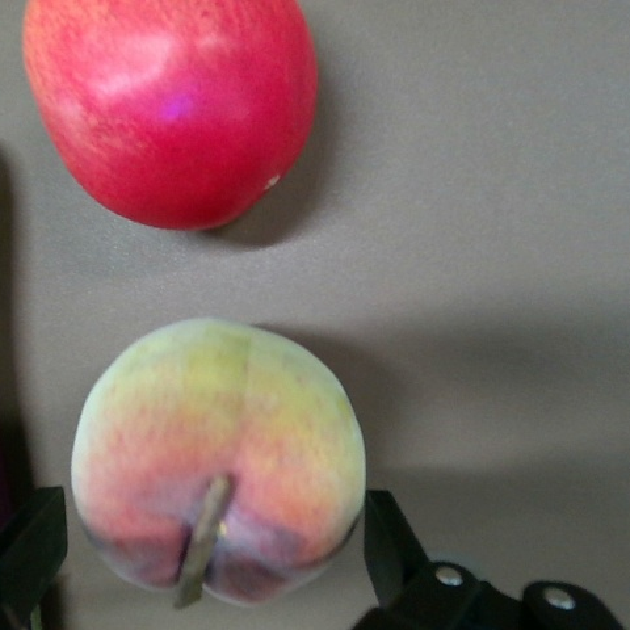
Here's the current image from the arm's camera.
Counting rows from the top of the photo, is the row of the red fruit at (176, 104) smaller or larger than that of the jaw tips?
The row number is smaller for the red fruit at (176, 104).
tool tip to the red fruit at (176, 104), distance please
Looks like 11.9cm.
